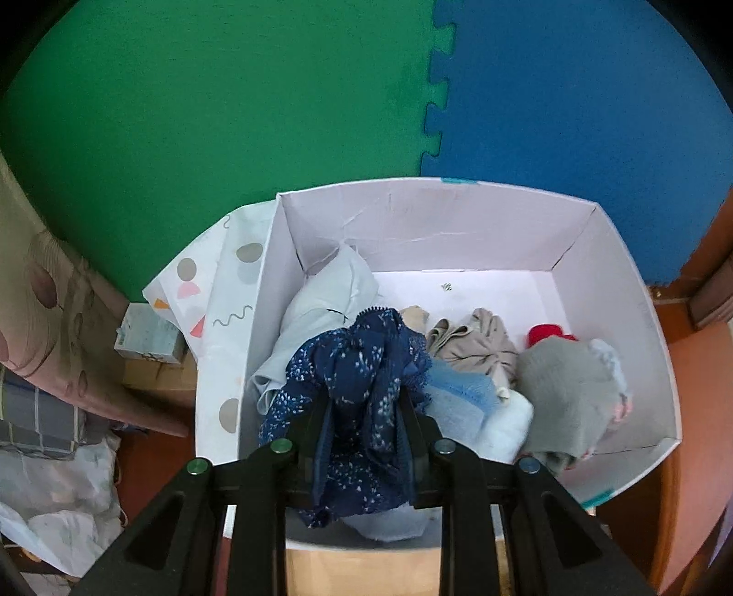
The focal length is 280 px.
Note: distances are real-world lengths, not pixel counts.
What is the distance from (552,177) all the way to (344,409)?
1.601 ft

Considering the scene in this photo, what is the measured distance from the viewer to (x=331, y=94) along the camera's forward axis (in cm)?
25.7

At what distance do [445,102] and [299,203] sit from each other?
0.825ft

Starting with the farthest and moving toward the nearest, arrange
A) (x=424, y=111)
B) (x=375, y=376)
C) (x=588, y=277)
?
1. (x=424, y=111)
2. (x=588, y=277)
3. (x=375, y=376)

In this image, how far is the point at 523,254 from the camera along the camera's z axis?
0.869ft

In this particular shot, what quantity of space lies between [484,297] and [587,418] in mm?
169

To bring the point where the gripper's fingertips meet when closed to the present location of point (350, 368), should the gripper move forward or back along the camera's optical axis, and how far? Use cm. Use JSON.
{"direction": "back", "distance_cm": 2.5}

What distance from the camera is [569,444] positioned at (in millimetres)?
125

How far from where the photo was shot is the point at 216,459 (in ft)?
0.68

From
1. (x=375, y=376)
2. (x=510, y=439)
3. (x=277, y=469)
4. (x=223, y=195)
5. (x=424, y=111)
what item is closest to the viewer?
(x=277, y=469)

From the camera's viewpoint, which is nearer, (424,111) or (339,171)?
(424,111)

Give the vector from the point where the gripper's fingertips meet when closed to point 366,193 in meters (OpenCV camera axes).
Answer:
(0.004, -0.126, 0.066)

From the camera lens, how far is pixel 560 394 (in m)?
0.15

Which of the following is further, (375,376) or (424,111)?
(424,111)

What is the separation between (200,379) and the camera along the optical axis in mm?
240

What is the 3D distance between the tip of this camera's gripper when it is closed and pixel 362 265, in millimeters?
120

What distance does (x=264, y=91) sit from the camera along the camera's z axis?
240 millimetres

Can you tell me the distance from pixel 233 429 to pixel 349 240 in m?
0.20

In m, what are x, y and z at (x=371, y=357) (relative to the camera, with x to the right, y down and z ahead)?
(0.004, 0.016, 0.108)

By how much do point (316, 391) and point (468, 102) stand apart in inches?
14.72

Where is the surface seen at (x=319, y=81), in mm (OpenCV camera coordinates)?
(-50, -271, 241)

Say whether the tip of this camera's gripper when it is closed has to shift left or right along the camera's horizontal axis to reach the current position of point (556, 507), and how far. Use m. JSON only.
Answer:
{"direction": "right", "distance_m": 0.051}

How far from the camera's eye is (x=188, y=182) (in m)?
0.32

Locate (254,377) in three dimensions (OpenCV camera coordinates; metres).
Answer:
(-0.052, 0.030, 0.129)

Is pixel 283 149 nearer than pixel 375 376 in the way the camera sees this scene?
No

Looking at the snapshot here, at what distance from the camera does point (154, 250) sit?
0.41m

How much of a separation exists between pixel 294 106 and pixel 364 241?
0.684 ft
